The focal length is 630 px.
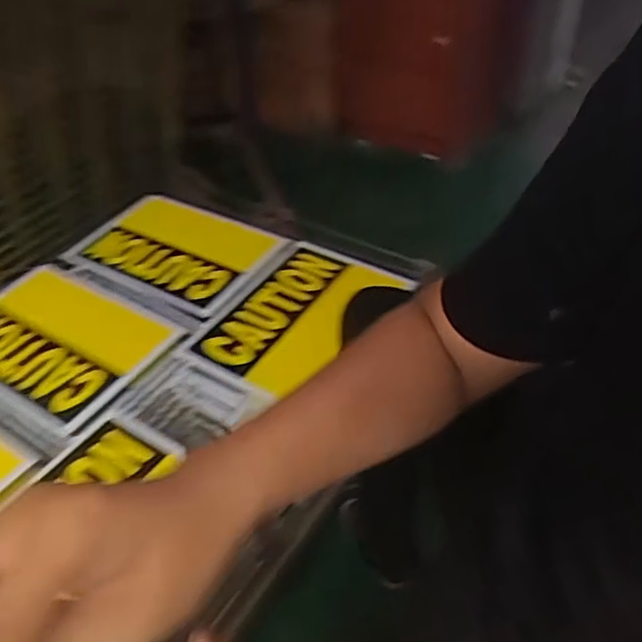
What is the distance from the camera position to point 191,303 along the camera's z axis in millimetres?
1094

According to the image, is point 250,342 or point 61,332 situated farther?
point 61,332

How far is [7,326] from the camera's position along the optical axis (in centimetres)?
105.8

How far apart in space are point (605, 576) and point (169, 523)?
369 millimetres

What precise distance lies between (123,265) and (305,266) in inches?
13.51

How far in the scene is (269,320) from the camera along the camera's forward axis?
106.5cm

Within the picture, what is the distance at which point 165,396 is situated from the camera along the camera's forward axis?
1027 mm

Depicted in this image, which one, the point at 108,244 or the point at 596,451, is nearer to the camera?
the point at 596,451

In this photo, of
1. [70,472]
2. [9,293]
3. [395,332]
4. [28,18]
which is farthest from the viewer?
[28,18]

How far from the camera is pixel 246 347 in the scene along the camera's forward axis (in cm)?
101.6

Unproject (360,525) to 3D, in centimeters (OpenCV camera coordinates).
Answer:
(3.1, 16.0, 49.2)

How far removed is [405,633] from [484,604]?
0.06 meters

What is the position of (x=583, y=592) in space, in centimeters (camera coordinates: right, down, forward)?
(19.5, 20.3, 46.8)

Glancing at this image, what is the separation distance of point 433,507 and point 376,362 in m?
0.16

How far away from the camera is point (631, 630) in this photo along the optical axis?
451 mm

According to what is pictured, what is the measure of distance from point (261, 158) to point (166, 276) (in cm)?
111.4

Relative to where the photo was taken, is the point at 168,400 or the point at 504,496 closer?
the point at 504,496

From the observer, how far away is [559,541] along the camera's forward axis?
0.48 meters

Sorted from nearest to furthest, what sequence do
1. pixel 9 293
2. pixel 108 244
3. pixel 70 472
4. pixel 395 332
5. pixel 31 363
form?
pixel 395 332 → pixel 70 472 → pixel 31 363 → pixel 9 293 → pixel 108 244

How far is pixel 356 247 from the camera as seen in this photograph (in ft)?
3.94

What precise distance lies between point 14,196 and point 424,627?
0.98 m

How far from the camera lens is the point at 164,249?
1200mm

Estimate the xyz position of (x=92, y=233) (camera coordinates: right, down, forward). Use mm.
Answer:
(-445, -170, 1223)
